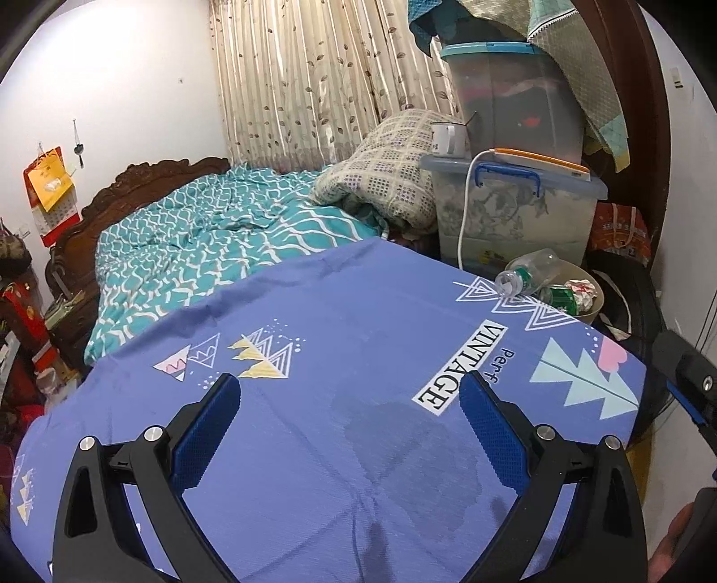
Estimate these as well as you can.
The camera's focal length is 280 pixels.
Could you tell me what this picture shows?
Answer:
A bedroom seen past two black and blue gripper fingers, with a blue-purple patterned cloth in front, a patterned quilt by a carved wooden headboard, and stacked plastic storage boxes near a curtain.
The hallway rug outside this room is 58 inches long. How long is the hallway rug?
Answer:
The hallway rug is 58 inches long.
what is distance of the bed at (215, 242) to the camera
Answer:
94.8 centimetres or so.
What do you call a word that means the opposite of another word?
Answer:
An antonym
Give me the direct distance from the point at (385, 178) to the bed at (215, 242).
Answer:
Around 67.4 centimetres, point to point.
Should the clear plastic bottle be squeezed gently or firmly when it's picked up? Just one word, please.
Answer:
Gently
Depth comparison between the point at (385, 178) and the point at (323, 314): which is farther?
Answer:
The point at (385, 178) lies farther out.
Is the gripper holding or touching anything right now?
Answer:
No, its fingers are open and nothing is between them.
